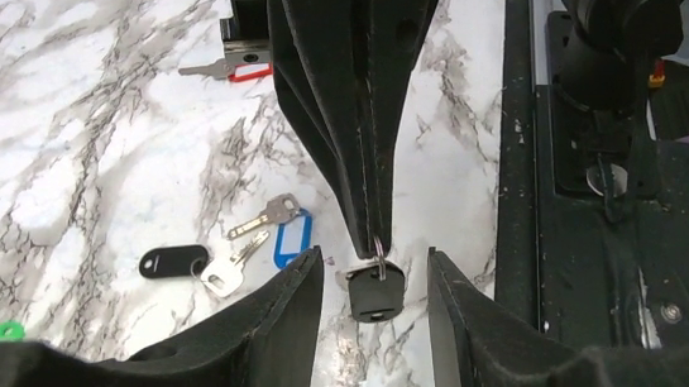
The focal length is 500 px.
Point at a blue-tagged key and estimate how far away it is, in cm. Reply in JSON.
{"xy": [291, 237], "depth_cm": 33.7}
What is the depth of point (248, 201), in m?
0.357
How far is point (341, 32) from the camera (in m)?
0.144
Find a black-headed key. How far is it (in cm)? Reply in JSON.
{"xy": [374, 295], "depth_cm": 19.3}
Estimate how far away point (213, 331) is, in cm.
8.6
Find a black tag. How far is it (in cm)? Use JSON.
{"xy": [175, 262], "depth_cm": 32.7}
